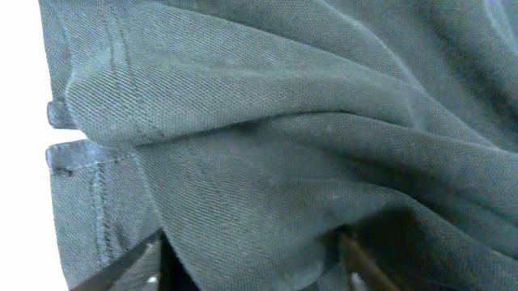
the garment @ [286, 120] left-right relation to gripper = right
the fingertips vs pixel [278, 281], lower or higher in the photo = higher
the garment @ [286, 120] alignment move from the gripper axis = right 1.1 centimetres, then up 3.8 centimetres
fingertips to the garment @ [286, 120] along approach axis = 2.2 centimetres
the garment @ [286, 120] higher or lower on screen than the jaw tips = higher
